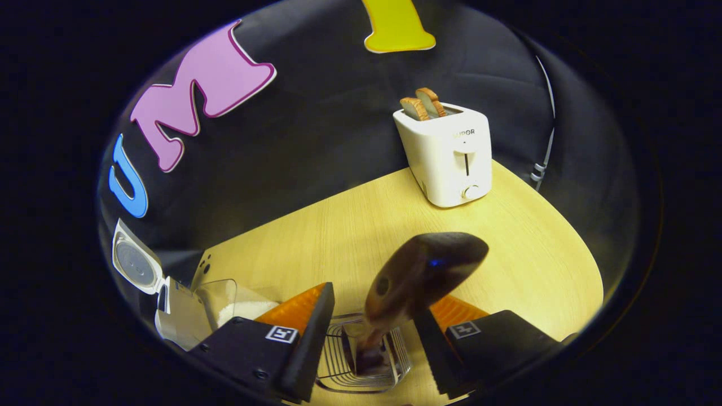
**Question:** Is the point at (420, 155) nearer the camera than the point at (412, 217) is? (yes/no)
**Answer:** yes

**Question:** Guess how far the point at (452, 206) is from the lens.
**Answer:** The point at (452, 206) sits about 27.8 cm away.

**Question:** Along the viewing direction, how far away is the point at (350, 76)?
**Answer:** Around 23.6 cm.

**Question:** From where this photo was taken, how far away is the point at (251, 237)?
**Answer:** Looks like 48.5 cm.

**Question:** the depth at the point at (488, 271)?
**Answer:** That's 18.4 cm.

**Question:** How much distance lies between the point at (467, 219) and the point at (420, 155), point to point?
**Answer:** Around 13.8 cm, point to point.

